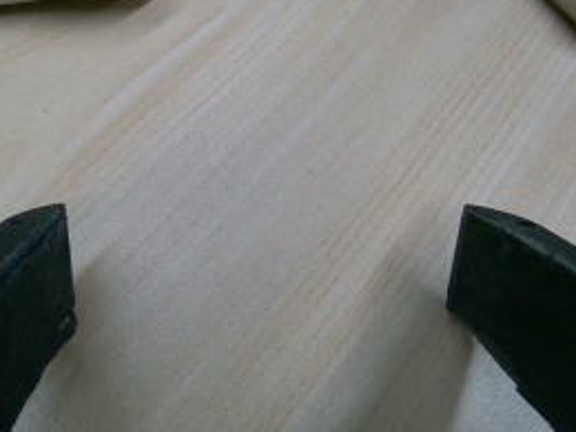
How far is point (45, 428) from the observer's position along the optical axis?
0.088m

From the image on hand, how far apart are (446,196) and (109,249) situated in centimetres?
8.2

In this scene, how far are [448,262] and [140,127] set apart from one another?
82 millimetres

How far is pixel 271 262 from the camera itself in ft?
0.361

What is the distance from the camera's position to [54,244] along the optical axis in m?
0.075

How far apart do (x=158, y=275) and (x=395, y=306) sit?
0.052 metres

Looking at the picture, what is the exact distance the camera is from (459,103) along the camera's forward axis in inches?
5.41

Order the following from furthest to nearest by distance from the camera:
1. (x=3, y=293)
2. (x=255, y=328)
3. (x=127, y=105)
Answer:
1. (x=127, y=105)
2. (x=255, y=328)
3. (x=3, y=293)

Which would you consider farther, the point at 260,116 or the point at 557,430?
the point at 260,116

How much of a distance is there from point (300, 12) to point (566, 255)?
10.4cm

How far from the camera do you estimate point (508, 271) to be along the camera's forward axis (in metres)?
0.084

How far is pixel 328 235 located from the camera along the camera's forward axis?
0.115 metres

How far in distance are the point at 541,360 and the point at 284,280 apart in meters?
0.049

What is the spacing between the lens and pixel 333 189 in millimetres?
120

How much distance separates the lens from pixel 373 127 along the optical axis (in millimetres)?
130

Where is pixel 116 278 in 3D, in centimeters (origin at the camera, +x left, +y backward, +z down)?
(3.8, -10.3, 1.4)

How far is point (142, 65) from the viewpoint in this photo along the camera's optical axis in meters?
0.130

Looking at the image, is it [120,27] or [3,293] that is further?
[120,27]

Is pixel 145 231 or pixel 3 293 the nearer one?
pixel 3 293

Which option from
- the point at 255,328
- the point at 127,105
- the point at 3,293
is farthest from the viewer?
the point at 127,105

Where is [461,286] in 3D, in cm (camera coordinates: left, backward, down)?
(-3.1, -9.3, 1.3)

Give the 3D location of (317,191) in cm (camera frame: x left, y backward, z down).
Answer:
(-0.7, -12.0, -0.6)
